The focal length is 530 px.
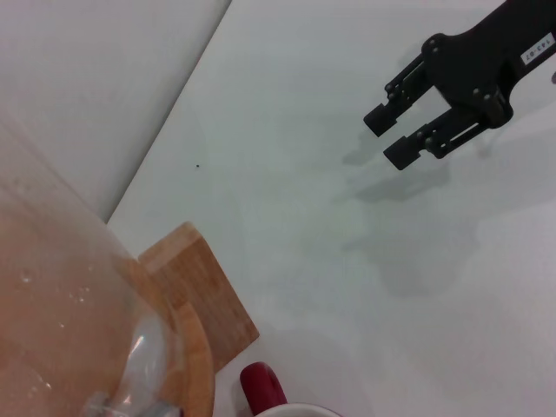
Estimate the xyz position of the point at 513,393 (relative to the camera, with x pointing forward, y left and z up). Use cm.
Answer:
(31.8, -14.4, -10.9)

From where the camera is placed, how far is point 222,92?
514mm

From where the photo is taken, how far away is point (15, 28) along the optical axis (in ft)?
1.190

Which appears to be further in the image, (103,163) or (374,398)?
(103,163)

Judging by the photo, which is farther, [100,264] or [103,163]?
[103,163]

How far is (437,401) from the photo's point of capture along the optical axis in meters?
0.324

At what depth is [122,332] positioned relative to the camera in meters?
0.200

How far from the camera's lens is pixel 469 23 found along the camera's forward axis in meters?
0.495

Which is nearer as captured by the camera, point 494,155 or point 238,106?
point 494,155

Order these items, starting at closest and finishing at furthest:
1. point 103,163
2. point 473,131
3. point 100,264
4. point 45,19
point 100,264 < point 473,131 < point 45,19 < point 103,163

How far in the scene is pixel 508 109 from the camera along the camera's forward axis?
31.0 centimetres

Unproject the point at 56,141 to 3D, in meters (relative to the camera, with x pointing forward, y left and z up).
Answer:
(0.406, 0.164, 0.054)

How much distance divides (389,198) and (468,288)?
91mm

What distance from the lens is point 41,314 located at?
0.153 meters

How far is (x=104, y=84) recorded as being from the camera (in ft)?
1.465

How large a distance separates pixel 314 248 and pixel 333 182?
0.207ft

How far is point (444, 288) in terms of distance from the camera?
1.187 ft

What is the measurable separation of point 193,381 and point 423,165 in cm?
25.7

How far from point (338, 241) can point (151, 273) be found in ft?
0.598

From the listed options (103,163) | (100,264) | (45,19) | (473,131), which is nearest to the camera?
(100,264)

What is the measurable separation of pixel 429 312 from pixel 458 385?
4.9cm

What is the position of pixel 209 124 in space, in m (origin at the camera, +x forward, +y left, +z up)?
(0.494, 0.058, 0.081)

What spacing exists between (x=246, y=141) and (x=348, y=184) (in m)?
0.106
